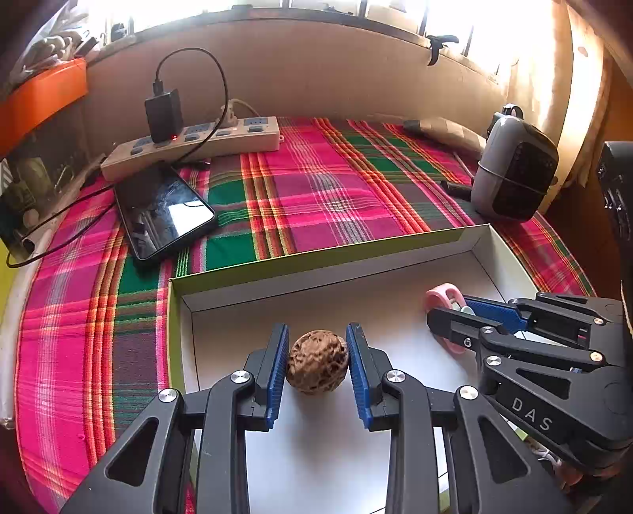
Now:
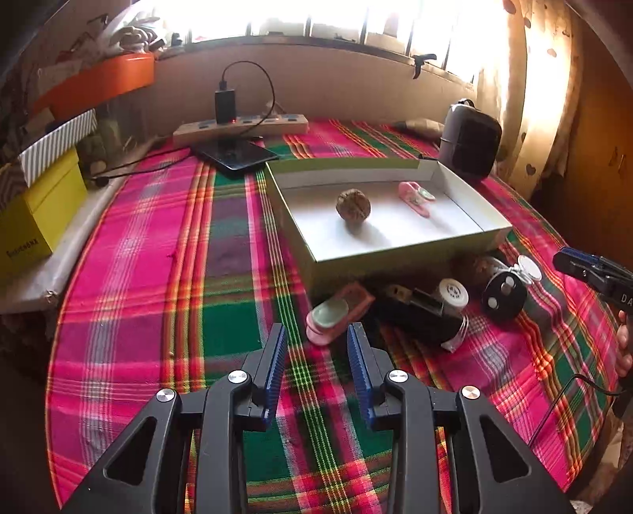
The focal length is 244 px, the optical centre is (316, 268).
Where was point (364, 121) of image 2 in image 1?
[364, 119]
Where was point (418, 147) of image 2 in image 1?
[438, 164]
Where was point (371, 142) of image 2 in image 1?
[374, 161]
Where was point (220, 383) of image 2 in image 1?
on the gripper
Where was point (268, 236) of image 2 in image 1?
hidden
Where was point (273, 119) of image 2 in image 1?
[228, 130]
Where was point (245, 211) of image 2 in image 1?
[152, 370]
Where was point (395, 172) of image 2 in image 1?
[416, 251]
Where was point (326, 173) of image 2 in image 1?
[288, 278]
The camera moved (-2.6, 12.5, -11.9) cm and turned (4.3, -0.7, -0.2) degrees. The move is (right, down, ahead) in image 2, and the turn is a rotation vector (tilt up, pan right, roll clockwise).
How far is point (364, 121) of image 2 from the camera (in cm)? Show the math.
Same point in image 1: (364, 119)
Lens distortion: too large to triangulate
Estimated depth ≈ 55.4 cm
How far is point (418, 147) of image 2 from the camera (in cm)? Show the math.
Same point in image 1: (438, 164)
Lens distortion: too large to triangulate
Estimated depth ≈ 45.4 cm
